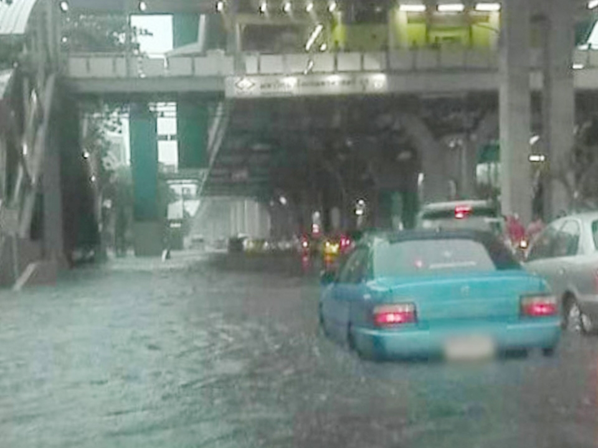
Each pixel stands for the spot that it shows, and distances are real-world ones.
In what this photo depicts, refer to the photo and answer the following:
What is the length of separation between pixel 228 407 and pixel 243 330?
8.97m

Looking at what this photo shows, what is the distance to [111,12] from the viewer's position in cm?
7415

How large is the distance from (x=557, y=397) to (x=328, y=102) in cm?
4968

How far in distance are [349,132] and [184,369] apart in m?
58.4

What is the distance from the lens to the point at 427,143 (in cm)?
6582

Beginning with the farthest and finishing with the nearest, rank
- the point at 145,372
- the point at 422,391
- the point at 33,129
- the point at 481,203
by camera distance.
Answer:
the point at 33,129 → the point at 481,203 → the point at 145,372 → the point at 422,391

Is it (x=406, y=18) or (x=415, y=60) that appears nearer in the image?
(x=415, y=60)

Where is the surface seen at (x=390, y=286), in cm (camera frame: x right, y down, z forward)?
(83, 57, 1384)

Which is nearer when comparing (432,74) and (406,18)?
(432,74)

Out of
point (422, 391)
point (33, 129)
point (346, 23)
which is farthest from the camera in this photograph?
point (346, 23)

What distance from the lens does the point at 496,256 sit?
14.8 meters

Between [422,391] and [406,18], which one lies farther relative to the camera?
[406,18]

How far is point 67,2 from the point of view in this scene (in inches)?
2950

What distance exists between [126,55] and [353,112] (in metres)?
11.6

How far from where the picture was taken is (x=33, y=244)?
55.5 metres

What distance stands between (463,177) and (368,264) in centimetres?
5575

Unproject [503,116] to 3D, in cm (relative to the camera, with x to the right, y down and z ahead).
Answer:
(645, -341, 4806)

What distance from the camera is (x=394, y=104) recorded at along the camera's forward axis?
2490 inches

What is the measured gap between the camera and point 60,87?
196 feet

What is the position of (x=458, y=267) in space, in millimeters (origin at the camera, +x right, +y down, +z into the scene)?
(1500, 414, 14377)

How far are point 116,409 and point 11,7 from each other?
155ft

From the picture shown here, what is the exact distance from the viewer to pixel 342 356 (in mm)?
15746

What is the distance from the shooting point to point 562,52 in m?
49.7
